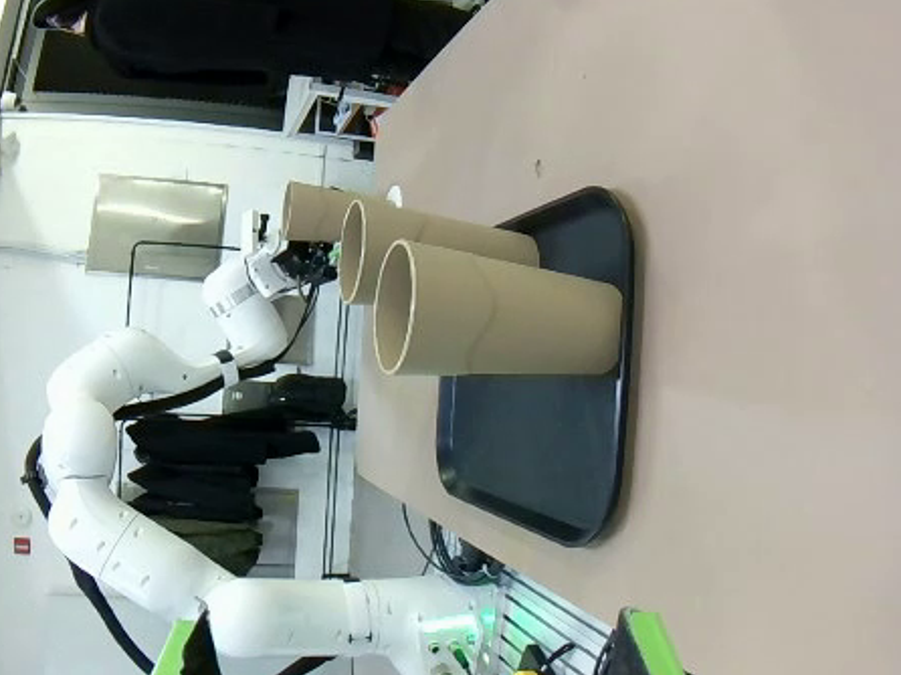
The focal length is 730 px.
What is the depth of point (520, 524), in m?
0.593
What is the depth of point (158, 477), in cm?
383.9
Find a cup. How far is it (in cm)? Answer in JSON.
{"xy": [457, 312], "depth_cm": 43.2}
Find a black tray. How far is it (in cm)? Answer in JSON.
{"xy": [528, 443], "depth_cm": 61.6}
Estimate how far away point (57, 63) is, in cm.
397.0
